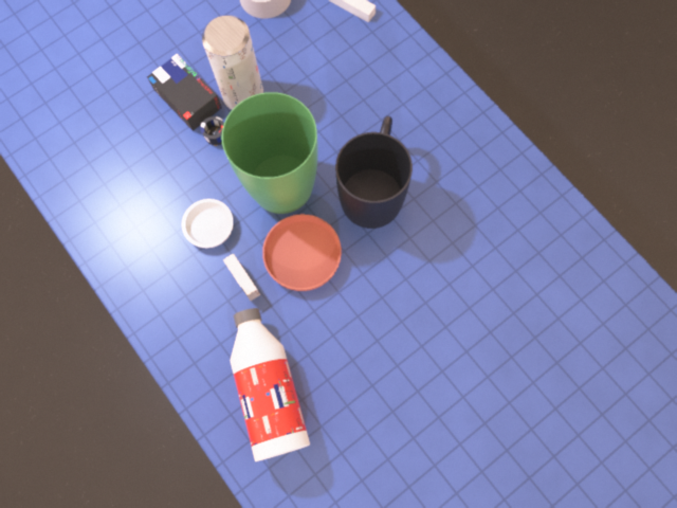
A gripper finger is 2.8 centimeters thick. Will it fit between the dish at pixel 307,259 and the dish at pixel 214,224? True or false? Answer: true
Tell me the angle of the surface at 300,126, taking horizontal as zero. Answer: ~86°
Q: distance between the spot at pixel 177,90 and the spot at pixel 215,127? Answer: ~6.4 centimeters
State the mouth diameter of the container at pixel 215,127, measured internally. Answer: ~2.2 centimeters
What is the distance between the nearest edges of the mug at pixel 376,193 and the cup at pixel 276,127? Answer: ~2.1 centimeters
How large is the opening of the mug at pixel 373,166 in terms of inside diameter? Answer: ~8.0 centimeters
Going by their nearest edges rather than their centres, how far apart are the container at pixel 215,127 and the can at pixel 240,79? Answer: ~2.4 centimeters
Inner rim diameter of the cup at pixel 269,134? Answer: ~9.7 centimeters
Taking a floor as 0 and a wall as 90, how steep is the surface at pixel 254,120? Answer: ~87°
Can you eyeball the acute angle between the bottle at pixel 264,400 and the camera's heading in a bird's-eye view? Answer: ~13°
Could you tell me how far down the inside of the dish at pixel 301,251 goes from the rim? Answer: ~1.4 centimeters
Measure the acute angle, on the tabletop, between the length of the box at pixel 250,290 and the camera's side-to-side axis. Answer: ~56°
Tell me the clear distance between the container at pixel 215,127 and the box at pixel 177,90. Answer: ~1.0 centimeters
